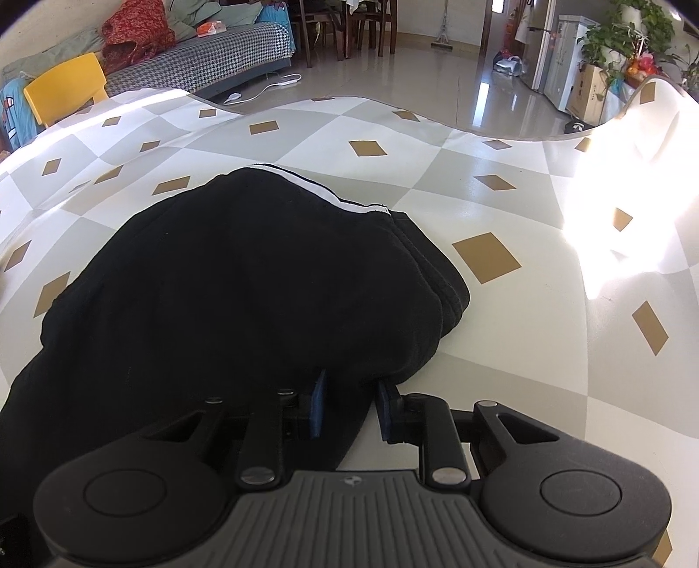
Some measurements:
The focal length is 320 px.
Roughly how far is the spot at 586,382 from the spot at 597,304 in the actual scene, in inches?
About 3.0 inches
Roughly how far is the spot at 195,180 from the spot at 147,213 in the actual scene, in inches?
About 8.3 inches
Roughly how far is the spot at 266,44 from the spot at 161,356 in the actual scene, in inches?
About 78.2 inches
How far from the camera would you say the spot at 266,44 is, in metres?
About 1.376 metres
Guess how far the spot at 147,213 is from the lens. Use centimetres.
About 15.9 centimetres
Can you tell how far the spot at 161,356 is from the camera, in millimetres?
About 133 millimetres
